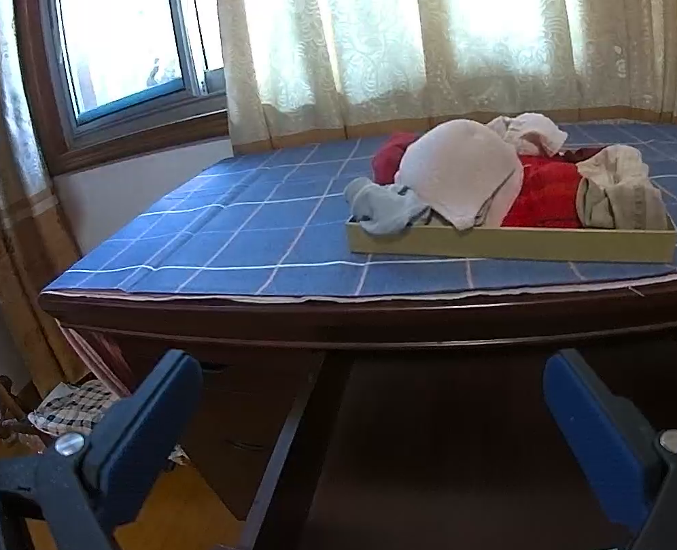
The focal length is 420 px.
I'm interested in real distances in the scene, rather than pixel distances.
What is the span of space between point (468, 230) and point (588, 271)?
0.365ft

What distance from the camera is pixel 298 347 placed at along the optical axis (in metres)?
0.402

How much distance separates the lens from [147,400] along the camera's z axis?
8.5cm

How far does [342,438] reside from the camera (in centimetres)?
41.0

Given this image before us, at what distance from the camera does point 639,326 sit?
0.291 m

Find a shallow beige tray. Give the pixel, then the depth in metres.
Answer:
(509, 243), 0.338 metres

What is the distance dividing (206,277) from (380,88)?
0.565 m

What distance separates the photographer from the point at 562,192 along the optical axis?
0.319 meters

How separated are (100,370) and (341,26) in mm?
766

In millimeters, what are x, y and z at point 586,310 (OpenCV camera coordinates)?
(197, 33, 293)

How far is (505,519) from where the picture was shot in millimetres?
292

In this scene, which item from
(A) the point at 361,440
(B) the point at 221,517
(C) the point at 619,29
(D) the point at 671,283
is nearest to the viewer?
(D) the point at 671,283

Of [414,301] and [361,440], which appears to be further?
[361,440]

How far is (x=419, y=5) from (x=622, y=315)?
2.167 ft

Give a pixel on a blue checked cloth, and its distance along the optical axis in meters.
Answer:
[261, 240], 0.484 meters

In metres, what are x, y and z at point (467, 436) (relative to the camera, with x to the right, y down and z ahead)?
(0.125, 0.165, 0.382)

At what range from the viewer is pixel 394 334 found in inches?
14.27

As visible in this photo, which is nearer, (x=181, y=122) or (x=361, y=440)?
(x=361, y=440)

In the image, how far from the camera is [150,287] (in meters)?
0.423

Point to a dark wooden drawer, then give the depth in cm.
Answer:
(438, 478), 34.9 cm
